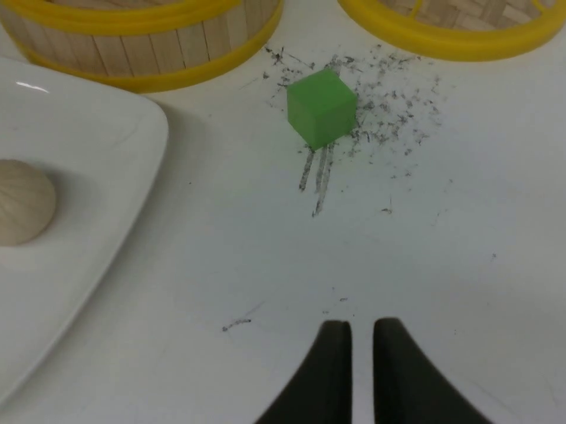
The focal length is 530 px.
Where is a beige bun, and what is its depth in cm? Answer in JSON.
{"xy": [5, 202], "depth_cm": 28.9}
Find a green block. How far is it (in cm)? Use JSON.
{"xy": [321, 107], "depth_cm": 34.5}
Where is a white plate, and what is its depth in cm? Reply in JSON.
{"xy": [68, 118], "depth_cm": 36.5}
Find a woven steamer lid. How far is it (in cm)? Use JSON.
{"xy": [457, 41], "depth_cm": 41.2}
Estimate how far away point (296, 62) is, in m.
0.413
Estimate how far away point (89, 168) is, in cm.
34.5
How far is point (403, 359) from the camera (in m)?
0.095
